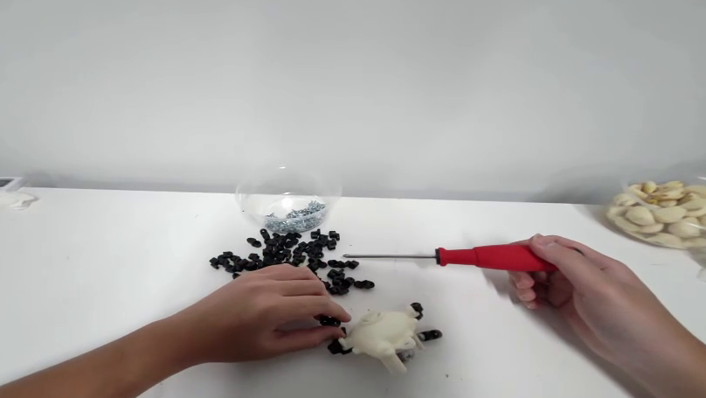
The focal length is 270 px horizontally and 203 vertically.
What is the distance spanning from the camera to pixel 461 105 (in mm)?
423

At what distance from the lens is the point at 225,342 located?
187 millimetres

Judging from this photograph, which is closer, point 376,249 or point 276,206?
point 376,249

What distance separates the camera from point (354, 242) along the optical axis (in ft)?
1.166

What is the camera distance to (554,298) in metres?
0.309

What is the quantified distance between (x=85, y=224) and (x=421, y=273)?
18.94 inches

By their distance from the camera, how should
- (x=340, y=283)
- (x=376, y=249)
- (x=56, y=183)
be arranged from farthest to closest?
(x=56, y=183)
(x=376, y=249)
(x=340, y=283)

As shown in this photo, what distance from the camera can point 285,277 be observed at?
0.233m

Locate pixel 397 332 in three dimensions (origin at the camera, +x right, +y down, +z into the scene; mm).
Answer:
(35, 146, 224)

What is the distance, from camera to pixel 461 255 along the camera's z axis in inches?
11.52

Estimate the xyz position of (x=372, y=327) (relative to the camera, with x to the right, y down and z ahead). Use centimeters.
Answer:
(1.6, 14.9, 23.2)

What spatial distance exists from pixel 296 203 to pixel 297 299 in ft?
0.729

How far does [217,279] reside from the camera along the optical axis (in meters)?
0.292

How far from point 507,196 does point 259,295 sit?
44.2 centimetres

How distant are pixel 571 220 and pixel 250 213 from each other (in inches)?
17.27

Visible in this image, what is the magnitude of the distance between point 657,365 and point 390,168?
35.0 cm

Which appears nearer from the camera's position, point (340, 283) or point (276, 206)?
point (340, 283)

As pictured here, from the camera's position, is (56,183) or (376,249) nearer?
(376,249)

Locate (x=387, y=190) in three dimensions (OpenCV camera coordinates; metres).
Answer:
(0.050, -0.016, 0.456)

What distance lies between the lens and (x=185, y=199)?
393 mm

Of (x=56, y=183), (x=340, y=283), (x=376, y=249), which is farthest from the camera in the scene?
(x=56, y=183)

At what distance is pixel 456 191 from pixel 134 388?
1.613 ft

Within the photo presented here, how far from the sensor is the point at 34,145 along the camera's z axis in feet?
1.493
